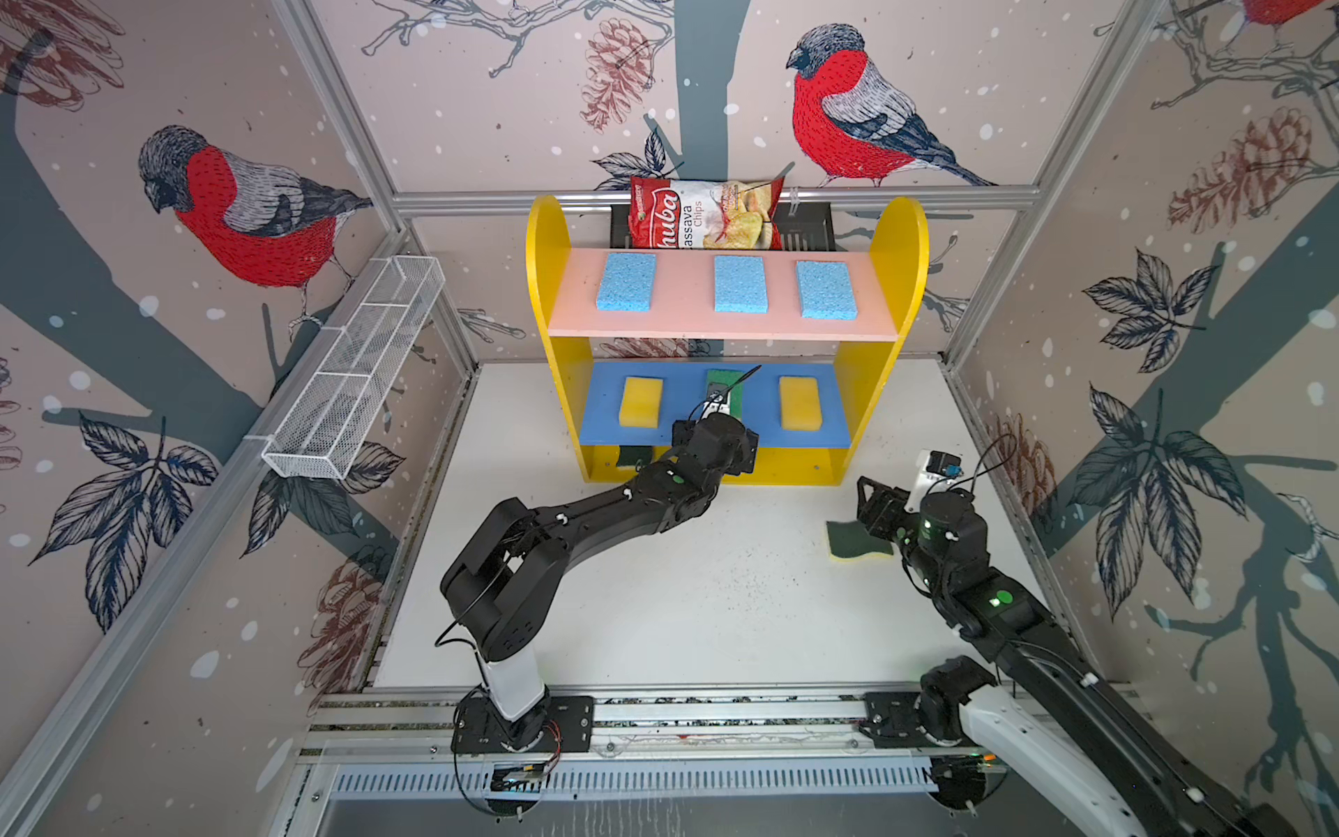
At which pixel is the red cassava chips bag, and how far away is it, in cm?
(740, 214), 87.7 cm
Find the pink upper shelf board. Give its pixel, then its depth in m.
(682, 305), 0.740 m
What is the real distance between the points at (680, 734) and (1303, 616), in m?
0.747
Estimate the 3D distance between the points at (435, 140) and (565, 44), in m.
0.276
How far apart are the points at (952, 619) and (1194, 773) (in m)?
0.204
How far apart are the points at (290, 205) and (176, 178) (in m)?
0.167
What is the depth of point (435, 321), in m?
1.138
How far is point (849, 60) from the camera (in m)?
0.809
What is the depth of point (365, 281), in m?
0.868
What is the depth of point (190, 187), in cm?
59.7
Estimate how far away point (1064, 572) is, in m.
0.922
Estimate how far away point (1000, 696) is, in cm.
62.6
